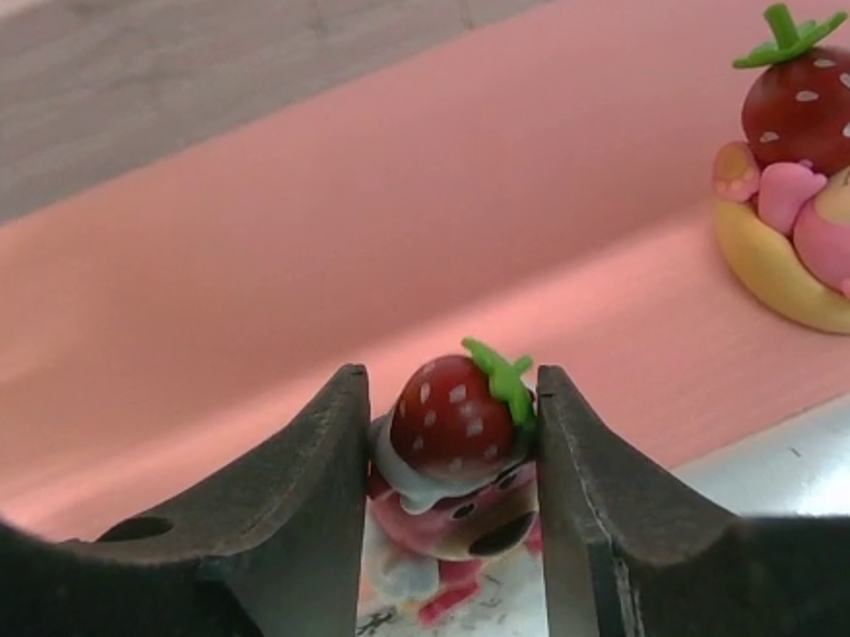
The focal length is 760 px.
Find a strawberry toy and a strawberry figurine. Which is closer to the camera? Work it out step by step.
Strawberry toy: pixel (812, 111), depth ≈ 16.7 cm
Strawberry figurine: pixel (457, 426), depth ≈ 13.2 cm
Compare the depths: 13.2 < 16.7
Closer: strawberry figurine
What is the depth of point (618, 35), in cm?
25.6
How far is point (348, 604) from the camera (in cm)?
11.4
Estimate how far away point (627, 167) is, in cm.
22.9
